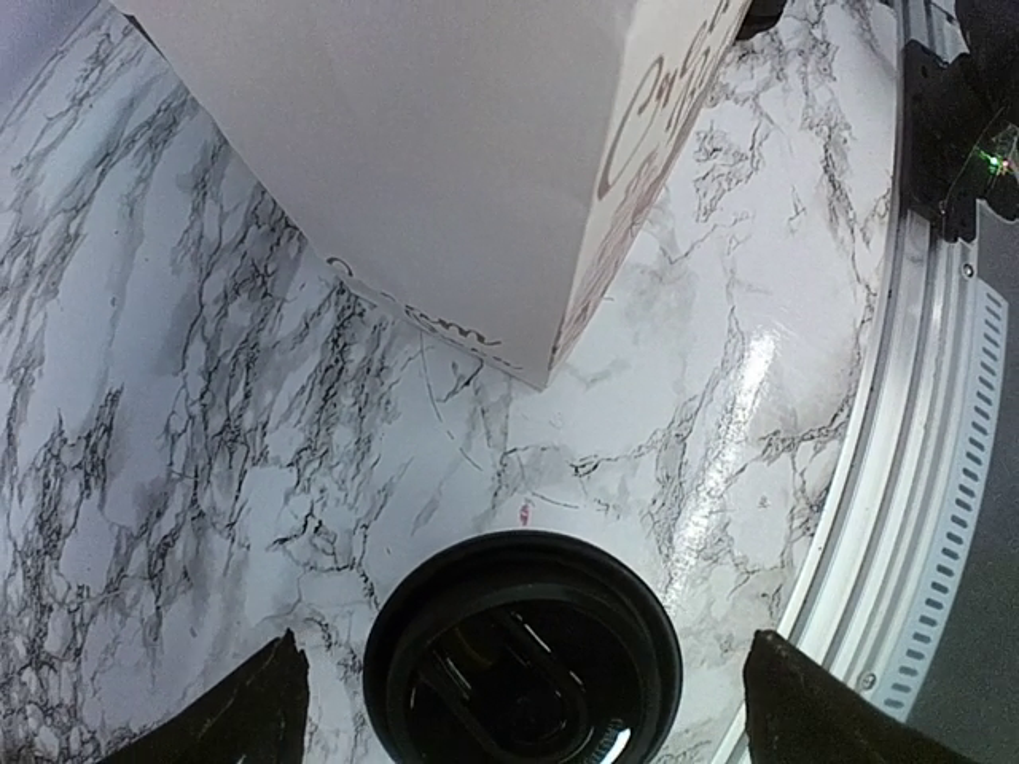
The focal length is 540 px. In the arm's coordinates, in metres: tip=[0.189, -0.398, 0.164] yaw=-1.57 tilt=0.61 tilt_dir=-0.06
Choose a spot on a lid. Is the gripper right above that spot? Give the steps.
Lid: at (521, 648)
Going straight down, the gripper lands at: (519, 630)
Offset right in the image ≈ 0.000 m
Offset up in the image ≈ -0.005 m
Image right, in the arm's axes = (cos(yaw), sin(yaw)) = (cos(-1.57), sin(-1.57)) = (0.001, -1.000)
Image up, in the arm's axes = (-sin(yaw), cos(yaw)) = (1.000, 0.001)
Move = offset right * image right + offset up * image up = 0.000 * (0.001, -1.000) + (-0.005) * (1.000, 0.001) = (-0.005, 0.000) m
Target = tip + move = (0.189, -0.398) + (-0.005, 0.000) = (0.184, -0.398) m
Distance to move = sqrt((-0.005)^2 + 0.000^2) = 0.005 m
Lined up (within 0.02 m)? 0.005 < 0.02, so yes
